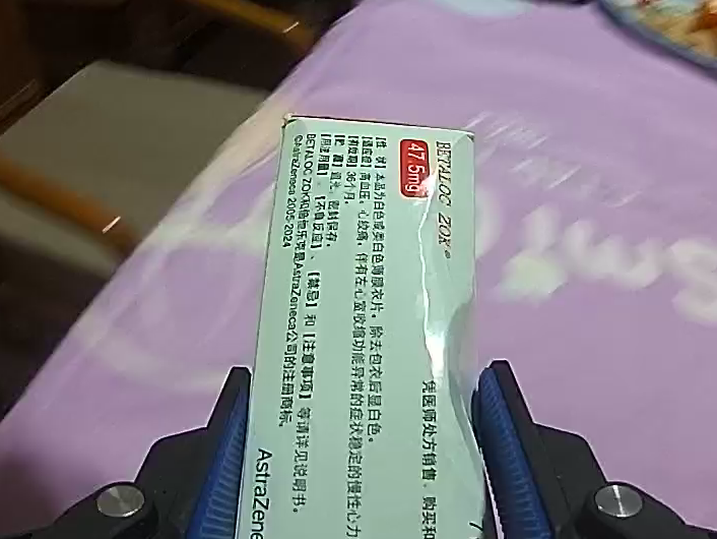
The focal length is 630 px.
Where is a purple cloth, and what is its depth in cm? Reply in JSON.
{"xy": [654, 203], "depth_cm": 40.0}
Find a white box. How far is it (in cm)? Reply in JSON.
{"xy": [361, 479], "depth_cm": 9.6}
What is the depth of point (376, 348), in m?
0.108
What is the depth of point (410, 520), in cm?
9.3
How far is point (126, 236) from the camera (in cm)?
57.8
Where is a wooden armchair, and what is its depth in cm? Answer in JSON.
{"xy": [51, 154], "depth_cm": 81.9}
